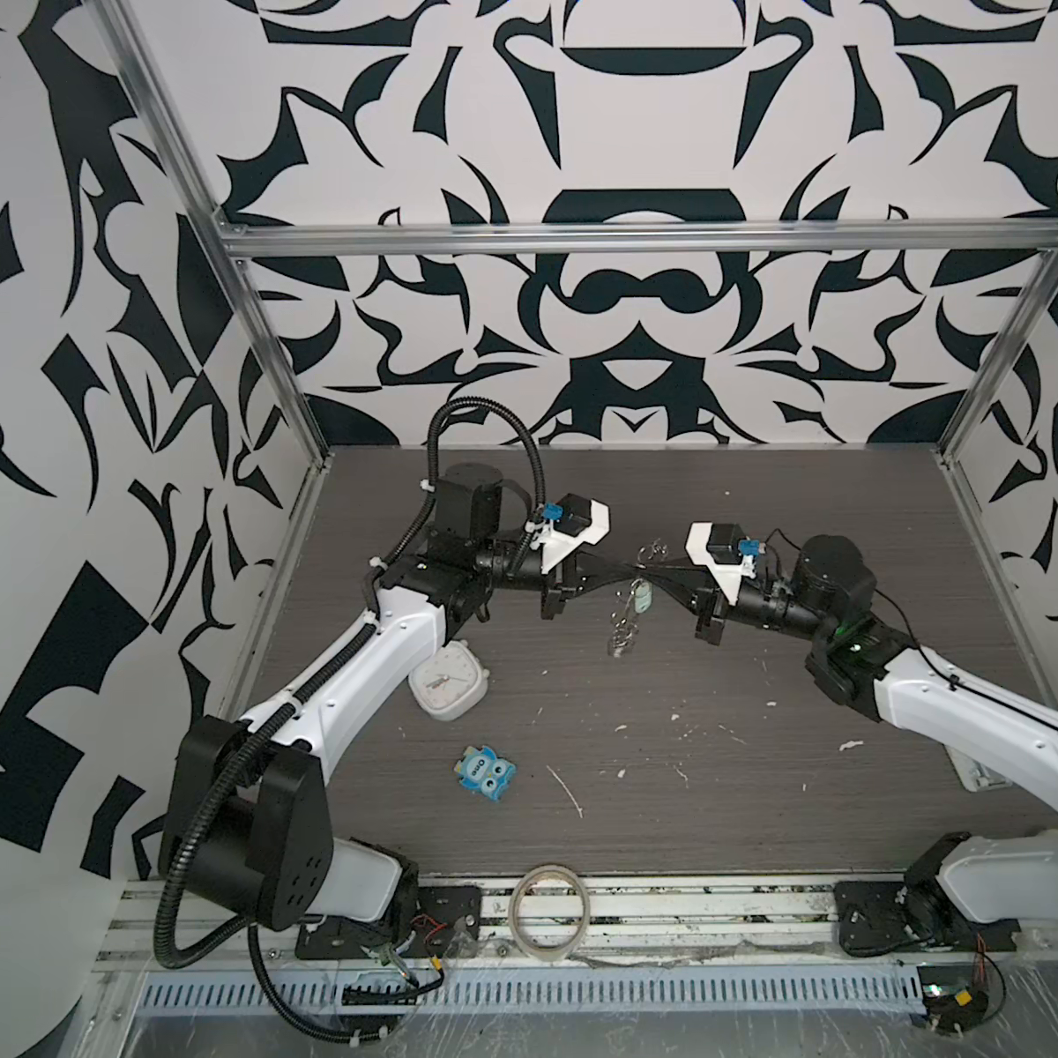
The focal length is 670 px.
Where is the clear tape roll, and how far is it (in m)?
(517, 899), 0.749 m
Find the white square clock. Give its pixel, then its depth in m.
(453, 687), 0.905 m
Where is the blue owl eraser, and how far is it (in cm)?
(482, 770), 85.0 cm
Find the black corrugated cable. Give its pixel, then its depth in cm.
(237, 938), 45.7 cm
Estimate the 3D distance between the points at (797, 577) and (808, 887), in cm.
42.0
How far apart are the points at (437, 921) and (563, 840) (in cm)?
16.4
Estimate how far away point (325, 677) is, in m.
0.485
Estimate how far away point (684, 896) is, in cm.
78.1
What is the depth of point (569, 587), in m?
0.666
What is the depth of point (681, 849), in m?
0.812
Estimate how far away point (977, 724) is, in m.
0.519
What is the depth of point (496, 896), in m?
0.782
